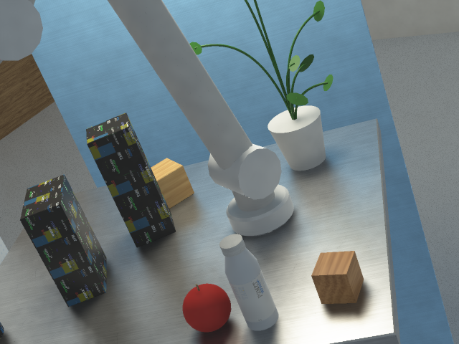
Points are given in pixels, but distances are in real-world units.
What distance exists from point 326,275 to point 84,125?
98.4 cm

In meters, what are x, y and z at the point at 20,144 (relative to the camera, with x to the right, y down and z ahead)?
(-1.270, -0.168, 4.627)

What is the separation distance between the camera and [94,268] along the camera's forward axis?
1.170 m

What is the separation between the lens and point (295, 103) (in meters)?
1.207

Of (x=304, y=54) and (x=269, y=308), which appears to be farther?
(x=304, y=54)

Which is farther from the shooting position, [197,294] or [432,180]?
[432,180]

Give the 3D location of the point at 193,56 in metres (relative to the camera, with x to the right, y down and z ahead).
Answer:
(-0.050, -0.160, 1.061)

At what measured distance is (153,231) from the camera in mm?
1270

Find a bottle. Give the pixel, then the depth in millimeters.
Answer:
(248, 284), 948 millimeters

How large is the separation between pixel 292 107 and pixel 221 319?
1.419ft

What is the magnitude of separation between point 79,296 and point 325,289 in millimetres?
417

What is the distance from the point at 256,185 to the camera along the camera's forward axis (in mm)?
1146

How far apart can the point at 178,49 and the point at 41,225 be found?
13.10 inches

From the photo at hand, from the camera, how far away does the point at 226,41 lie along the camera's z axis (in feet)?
5.385

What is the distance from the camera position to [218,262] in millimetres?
1154

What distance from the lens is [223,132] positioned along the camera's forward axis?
1.110 m

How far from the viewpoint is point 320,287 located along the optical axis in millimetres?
972

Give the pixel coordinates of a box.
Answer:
(130, 179)

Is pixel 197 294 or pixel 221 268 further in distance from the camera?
pixel 221 268
